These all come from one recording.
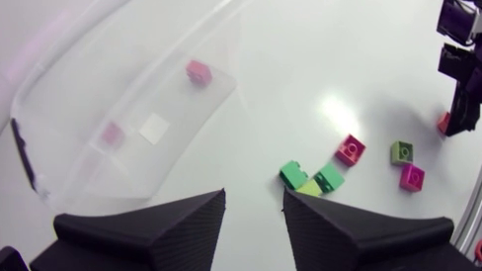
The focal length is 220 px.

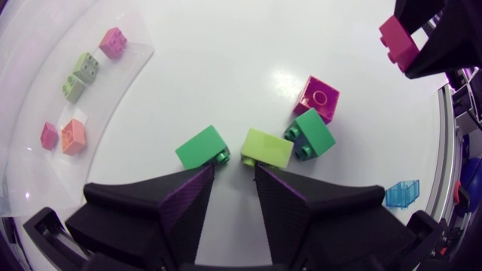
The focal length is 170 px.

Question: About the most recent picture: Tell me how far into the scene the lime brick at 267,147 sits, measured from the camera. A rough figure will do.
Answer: Roughly 107 millimeters from the viewpoint.

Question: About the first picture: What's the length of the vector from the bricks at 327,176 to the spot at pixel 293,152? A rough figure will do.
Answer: Close to 62 millimeters.

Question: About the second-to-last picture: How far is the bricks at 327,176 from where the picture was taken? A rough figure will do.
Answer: That's 252 millimeters.

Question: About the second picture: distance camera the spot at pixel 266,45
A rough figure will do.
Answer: 173 millimeters or so.

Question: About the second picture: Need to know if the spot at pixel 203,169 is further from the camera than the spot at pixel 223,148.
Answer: No.

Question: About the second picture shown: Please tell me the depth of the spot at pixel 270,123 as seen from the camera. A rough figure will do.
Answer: 145 millimeters.

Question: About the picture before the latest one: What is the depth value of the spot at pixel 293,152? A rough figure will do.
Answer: Roughly 298 millimeters.

